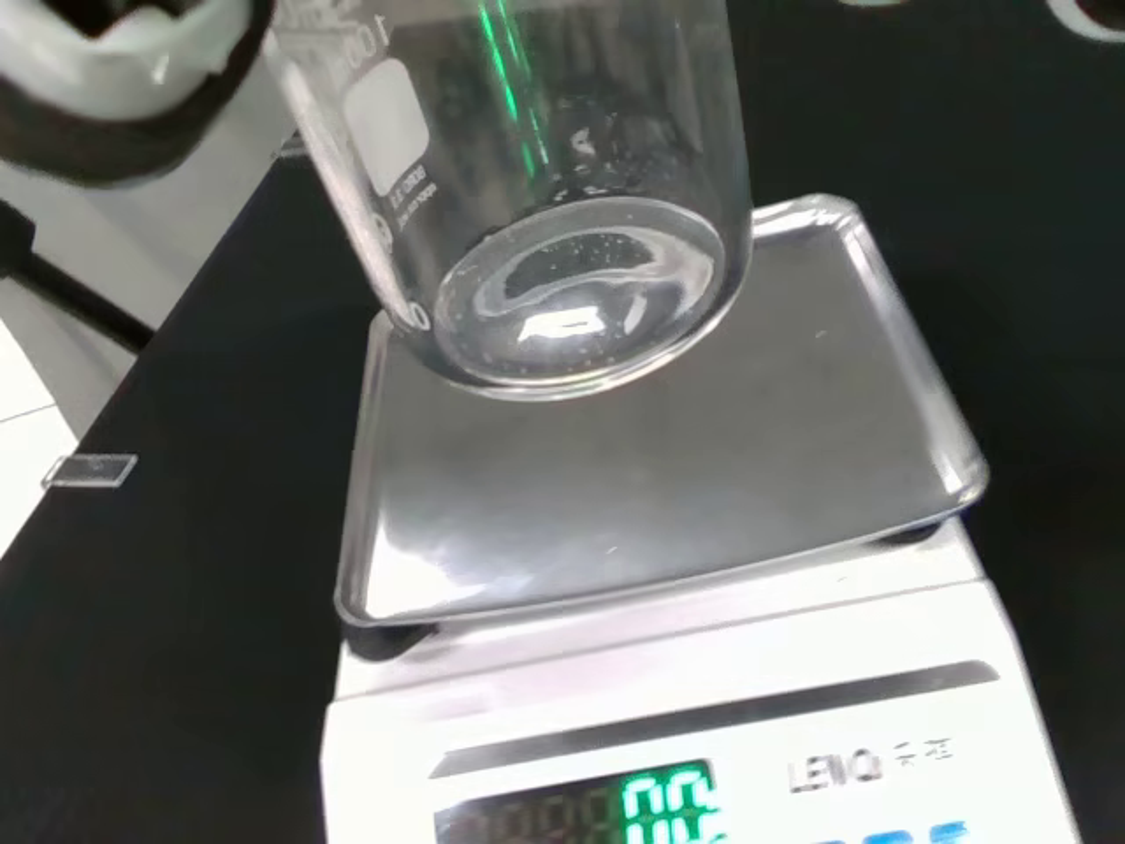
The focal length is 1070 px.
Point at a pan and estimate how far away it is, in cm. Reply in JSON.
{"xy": [649, 465], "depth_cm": 33.3}
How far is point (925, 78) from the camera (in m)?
0.528
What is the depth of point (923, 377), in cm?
32.4
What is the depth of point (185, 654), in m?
0.403
